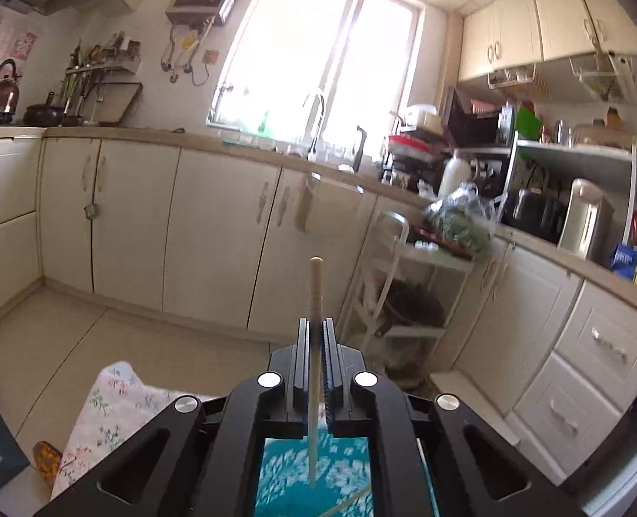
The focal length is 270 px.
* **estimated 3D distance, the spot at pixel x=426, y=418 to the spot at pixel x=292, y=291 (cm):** 96.7
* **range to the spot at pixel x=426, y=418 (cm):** 6.6
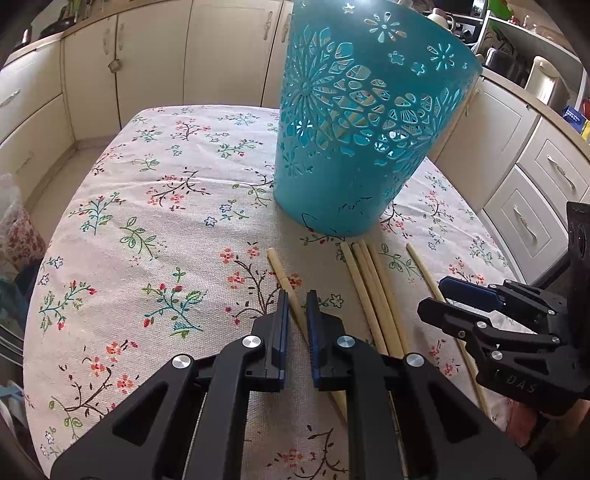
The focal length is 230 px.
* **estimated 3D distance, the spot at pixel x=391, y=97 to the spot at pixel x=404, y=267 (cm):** 12.9
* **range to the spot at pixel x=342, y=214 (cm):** 15.1
